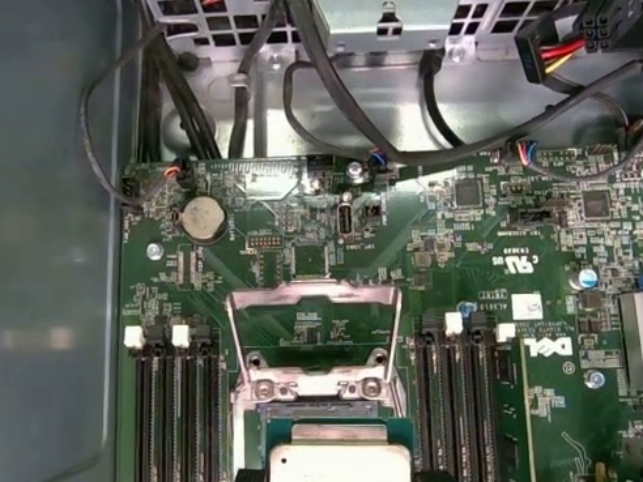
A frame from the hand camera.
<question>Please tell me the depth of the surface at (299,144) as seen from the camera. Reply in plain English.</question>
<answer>The range from the camera to the surface at (299,144) is 265 millimetres.</answer>
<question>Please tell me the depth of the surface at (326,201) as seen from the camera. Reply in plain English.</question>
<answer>The range from the camera to the surface at (326,201) is 244 millimetres.</answer>
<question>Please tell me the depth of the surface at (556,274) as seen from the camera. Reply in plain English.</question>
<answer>The range from the camera to the surface at (556,274) is 236 millimetres.</answer>
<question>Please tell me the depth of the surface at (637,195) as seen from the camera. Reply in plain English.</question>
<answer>The range from the camera to the surface at (637,195) is 243 millimetres.</answer>
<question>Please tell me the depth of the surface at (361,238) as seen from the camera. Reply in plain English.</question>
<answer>The range from the camera to the surface at (361,238) is 241 millimetres.</answer>
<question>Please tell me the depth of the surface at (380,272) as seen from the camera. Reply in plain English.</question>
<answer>The range from the camera to the surface at (380,272) is 237 millimetres.</answer>
